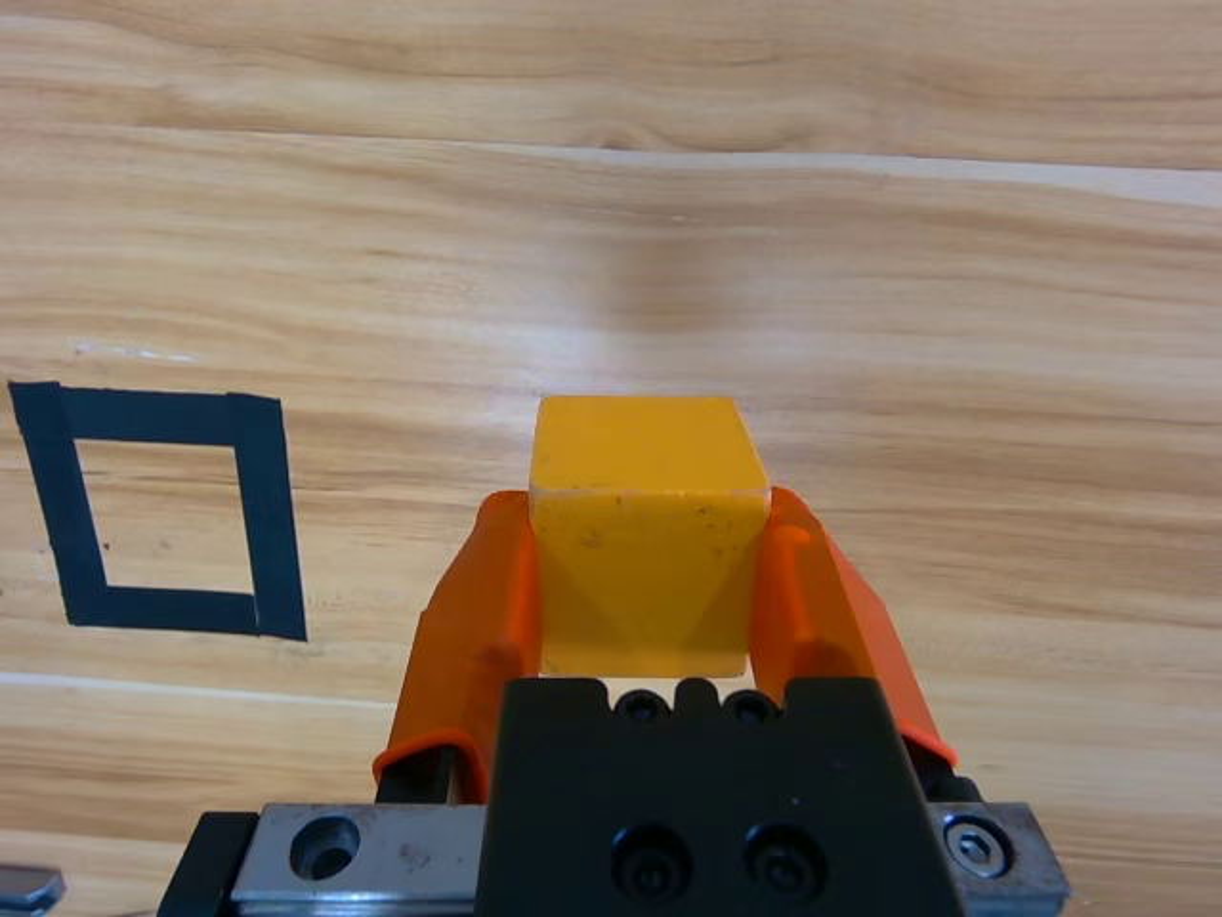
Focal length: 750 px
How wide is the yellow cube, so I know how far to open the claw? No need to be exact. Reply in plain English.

The real width of the yellow cube is roughly 38 millimeters.

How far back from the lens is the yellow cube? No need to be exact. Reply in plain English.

The distance from the camera to the yellow cube is 123 millimeters.

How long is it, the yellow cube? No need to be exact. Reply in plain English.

At full length, the yellow cube measures close to 53 millimeters.

